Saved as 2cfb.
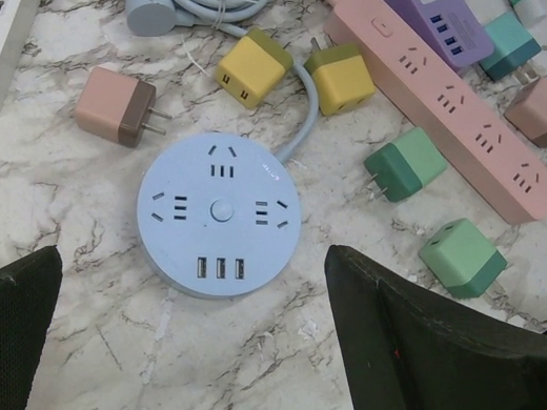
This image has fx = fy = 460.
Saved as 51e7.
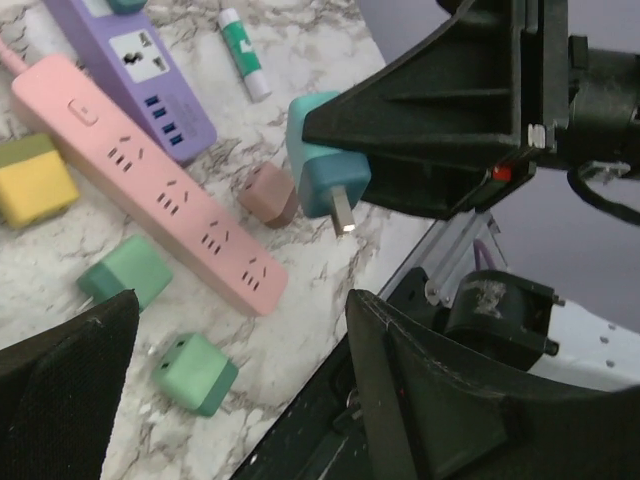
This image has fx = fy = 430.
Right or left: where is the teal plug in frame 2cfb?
right

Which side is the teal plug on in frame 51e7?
left

